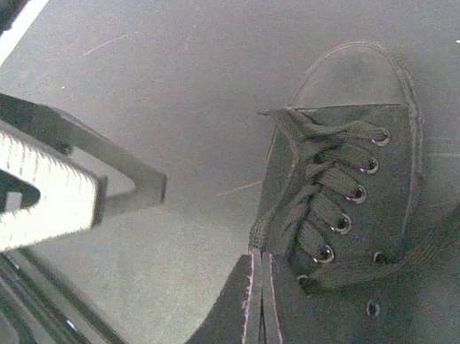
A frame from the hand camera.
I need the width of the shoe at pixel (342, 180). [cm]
8.0
